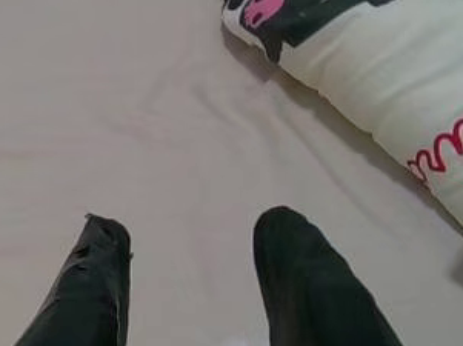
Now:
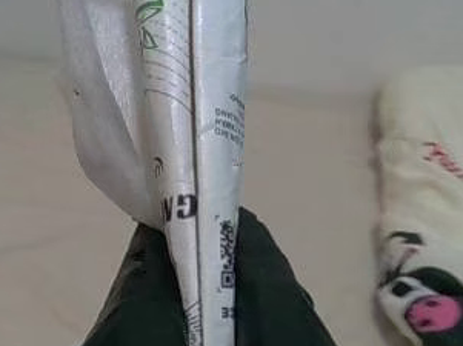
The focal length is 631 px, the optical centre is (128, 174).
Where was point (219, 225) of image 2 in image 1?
moved
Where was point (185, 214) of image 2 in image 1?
out of view
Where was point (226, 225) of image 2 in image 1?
moved
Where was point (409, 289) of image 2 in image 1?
out of view
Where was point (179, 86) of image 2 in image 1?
out of view
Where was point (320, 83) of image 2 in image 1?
out of view
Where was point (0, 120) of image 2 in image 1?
out of view
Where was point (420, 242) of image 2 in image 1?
out of view
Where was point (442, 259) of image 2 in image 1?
out of view
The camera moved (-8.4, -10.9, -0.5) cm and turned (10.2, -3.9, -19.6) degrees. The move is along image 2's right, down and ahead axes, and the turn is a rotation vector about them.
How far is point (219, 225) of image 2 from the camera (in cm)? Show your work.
Match in image 1: it moved, so can't triangulate
Depth by eye ≈ 7.9 cm
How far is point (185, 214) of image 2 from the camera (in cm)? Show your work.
Match in image 1: out of view, so can't triangulate
Depth by eye ≈ 8.1 cm
